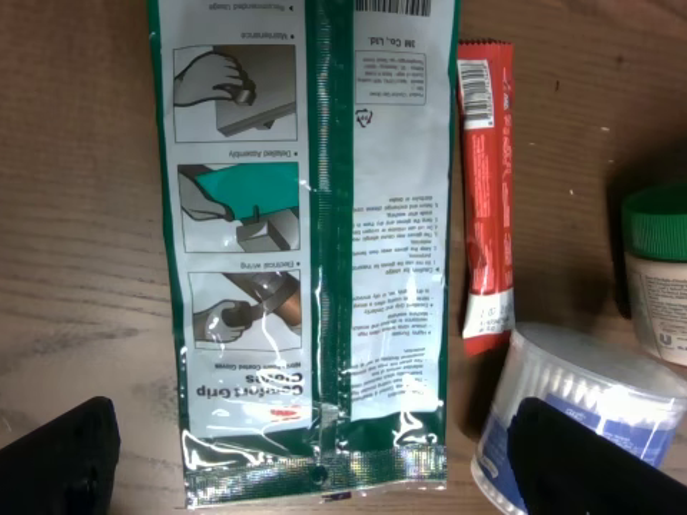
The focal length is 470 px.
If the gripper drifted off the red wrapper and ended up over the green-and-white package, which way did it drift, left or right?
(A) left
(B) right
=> (A) left
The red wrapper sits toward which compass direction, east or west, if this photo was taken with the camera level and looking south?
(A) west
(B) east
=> (A) west
